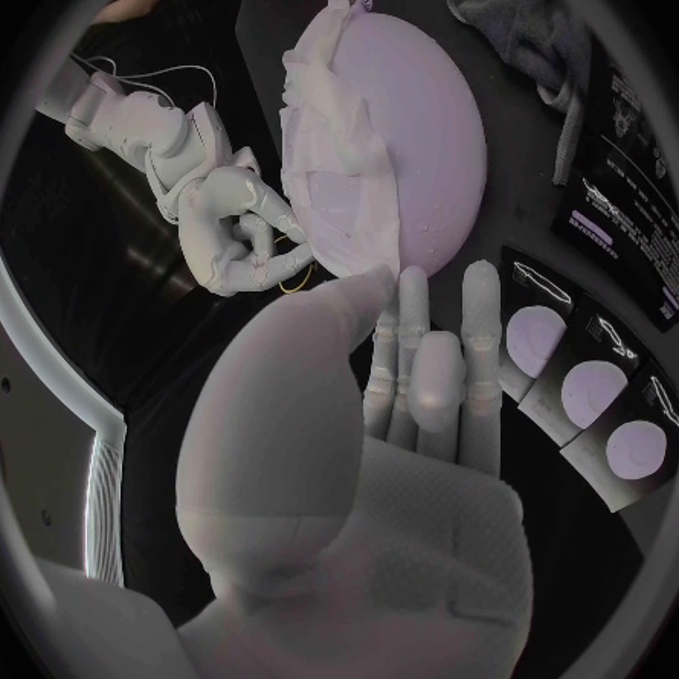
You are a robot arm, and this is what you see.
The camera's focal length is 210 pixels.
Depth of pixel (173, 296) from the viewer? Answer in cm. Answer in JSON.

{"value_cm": 100.6}

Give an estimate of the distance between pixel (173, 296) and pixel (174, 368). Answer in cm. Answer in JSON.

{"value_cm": 36.0}

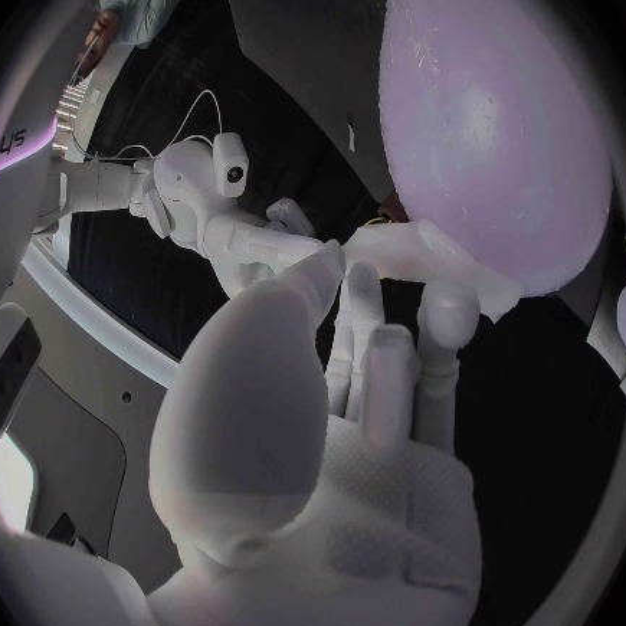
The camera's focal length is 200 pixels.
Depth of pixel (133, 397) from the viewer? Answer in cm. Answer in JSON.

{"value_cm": 94.7}

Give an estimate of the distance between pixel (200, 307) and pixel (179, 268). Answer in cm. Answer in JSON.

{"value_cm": 27.5}

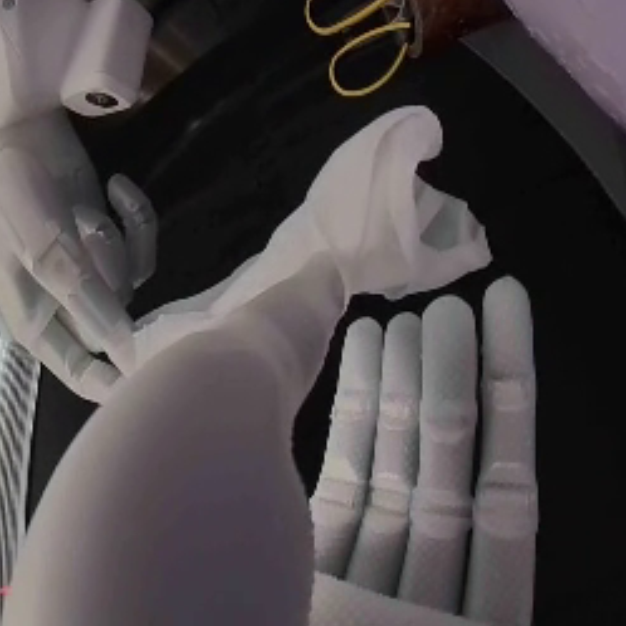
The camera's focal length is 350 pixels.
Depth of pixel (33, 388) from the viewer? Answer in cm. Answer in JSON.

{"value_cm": 113.6}

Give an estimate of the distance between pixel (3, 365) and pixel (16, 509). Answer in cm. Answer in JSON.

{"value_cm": 49.8}

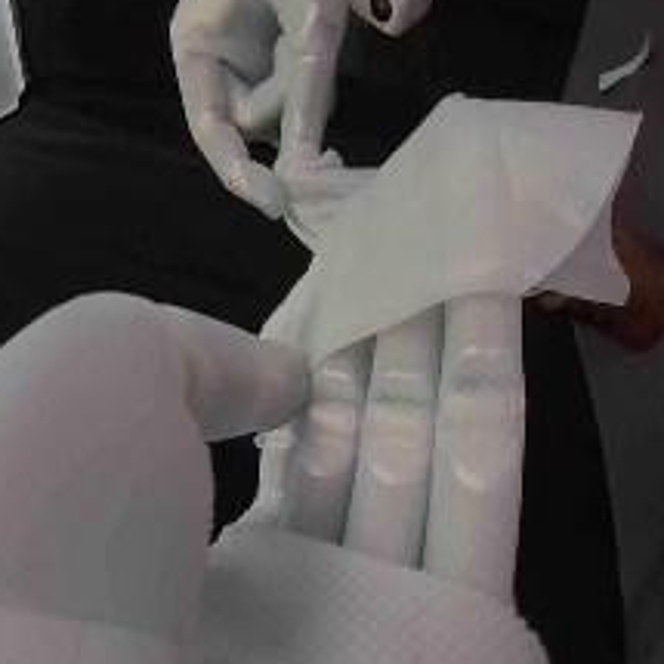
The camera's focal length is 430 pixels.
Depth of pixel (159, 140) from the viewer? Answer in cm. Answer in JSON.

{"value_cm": 110.8}

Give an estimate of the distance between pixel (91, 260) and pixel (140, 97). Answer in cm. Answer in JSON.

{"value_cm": 66.9}

